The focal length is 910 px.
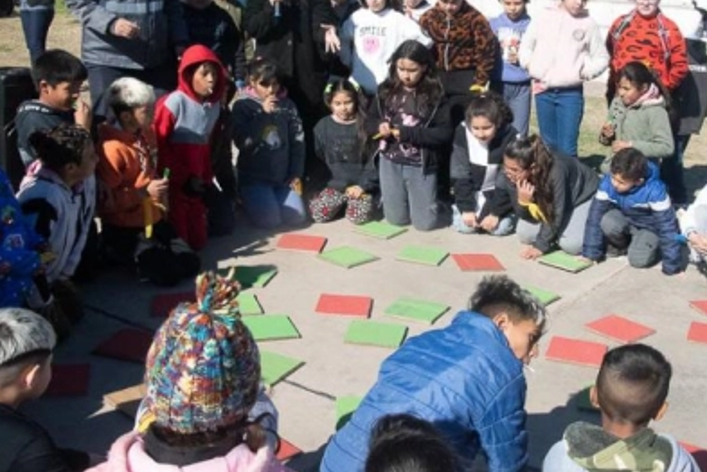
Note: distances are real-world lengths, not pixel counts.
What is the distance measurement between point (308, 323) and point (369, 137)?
1.96 meters

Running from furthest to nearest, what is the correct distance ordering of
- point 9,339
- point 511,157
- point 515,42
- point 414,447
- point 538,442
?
point 515,42 → point 511,157 → point 538,442 → point 9,339 → point 414,447

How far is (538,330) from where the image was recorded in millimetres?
2891

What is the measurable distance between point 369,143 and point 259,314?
1.93m

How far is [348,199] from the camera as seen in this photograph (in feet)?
20.5

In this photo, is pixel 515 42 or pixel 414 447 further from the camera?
pixel 515 42

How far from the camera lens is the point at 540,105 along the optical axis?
264 inches

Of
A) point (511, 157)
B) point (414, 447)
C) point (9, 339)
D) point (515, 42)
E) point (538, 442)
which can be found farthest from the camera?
point (515, 42)

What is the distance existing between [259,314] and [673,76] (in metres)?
3.58

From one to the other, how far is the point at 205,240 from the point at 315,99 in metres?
1.50

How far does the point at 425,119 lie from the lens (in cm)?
602

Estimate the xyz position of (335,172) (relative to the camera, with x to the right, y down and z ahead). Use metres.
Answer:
(-0.12, -0.45, 6.36)

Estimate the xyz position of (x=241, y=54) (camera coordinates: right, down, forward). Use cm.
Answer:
(-91, -150, 758)

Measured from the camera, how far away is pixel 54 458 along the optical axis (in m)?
2.62

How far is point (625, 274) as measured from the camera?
5440mm

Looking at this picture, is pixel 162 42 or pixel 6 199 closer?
pixel 6 199

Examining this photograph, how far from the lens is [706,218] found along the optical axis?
216 inches

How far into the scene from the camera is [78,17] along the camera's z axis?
545 cm

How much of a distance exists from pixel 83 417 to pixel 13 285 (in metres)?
0.60

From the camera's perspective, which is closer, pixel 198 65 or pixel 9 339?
pixel 9 339

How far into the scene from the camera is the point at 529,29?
6.70 metres

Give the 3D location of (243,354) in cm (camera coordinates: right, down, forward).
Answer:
(-24, 26, 214)

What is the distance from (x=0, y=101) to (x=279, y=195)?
182 cm
